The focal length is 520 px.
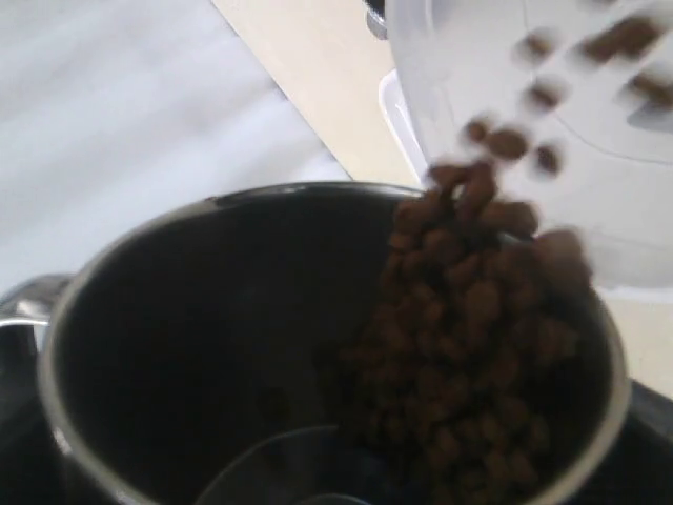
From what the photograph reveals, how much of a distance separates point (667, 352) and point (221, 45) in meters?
0.550

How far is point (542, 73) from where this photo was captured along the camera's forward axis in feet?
0.462

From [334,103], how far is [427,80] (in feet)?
1.321

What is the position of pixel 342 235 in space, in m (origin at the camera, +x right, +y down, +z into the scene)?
(0.002, 0.002, 0.121)

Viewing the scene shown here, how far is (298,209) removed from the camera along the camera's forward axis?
0.118 meters

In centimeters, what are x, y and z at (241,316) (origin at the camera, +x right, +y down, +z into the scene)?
(-2.2, 2.1, 12.2)

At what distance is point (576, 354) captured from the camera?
8.5cm

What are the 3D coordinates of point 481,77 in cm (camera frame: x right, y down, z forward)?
(3.8, -3.9, 13.5)

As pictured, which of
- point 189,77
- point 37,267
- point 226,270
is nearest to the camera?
point 226,270

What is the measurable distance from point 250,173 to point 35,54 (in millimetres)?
285

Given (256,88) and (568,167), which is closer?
(568,167)

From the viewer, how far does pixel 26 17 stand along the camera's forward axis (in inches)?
24.15

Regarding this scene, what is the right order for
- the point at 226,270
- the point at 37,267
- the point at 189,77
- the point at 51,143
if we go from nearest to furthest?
the point at 226,270 < the point at 37,267 < the point at 51,143 < the point at 189,77

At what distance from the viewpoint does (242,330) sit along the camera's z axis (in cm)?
12.3

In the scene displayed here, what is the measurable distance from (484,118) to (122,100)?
0.541 metres

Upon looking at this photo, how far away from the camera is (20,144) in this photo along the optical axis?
1.813ft

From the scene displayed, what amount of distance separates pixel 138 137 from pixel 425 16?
0.509 m

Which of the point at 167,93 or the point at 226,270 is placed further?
the point at 167,93

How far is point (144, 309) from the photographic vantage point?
0.105 metres

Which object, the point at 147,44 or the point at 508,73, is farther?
the point at 147,44

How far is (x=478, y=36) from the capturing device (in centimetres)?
13.1

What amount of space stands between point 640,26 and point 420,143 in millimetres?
69

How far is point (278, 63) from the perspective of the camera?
0.585 m
